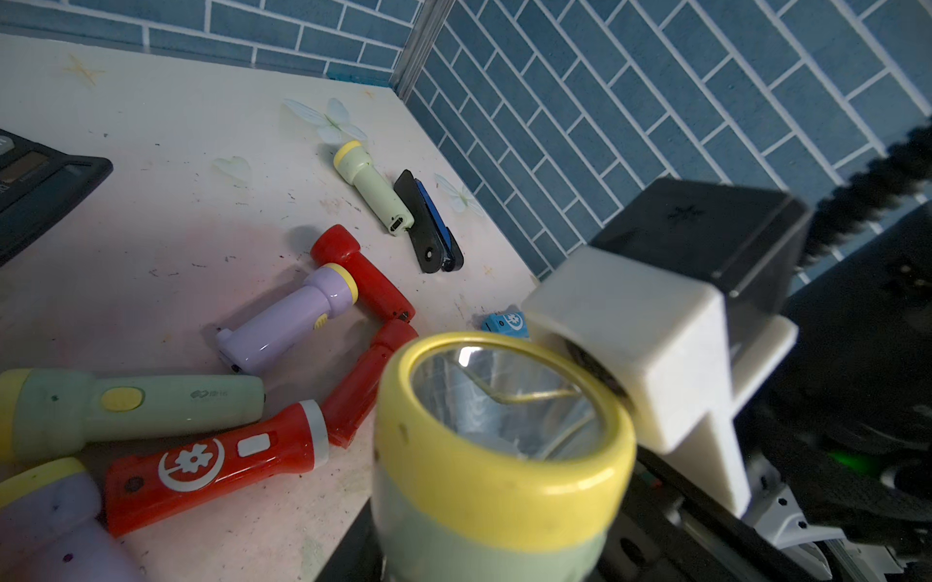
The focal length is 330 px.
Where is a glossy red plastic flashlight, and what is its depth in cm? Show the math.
Location: (157, 486)
Edge pixels: (204, 439), (223, 494)
Size in the image = √((223 − 204)² + (494 − 439)²) = 58 px
Real size ≈ 3.5 cm
Distance from the camera = focal length × real size ÷ size in the image = 330 × 3.5 ÷ 58 = 19.9 cm
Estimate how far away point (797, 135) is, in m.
0.414
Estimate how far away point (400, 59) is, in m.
0.646
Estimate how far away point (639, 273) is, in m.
0.064
